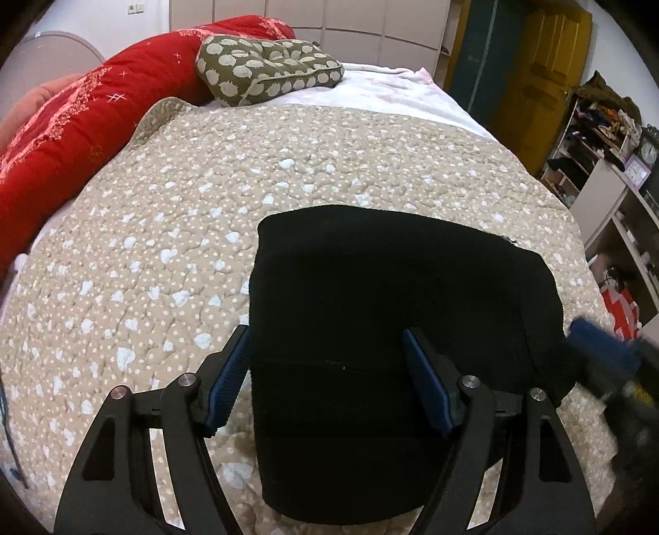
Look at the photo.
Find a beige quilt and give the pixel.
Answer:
(173,231)
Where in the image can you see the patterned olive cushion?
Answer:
(268,70)
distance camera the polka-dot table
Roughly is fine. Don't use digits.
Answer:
Not visible
